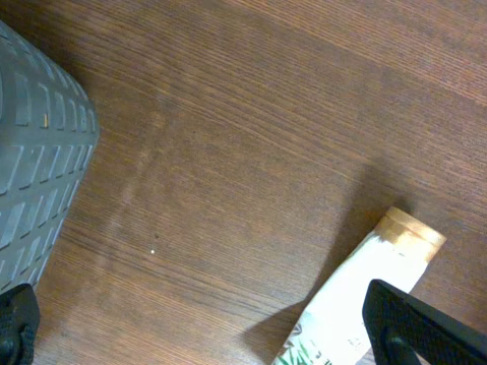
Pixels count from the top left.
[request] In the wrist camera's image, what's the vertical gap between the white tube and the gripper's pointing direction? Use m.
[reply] down: 0.181
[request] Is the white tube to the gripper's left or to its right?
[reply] right
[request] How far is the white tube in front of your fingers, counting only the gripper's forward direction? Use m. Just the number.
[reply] 0.129
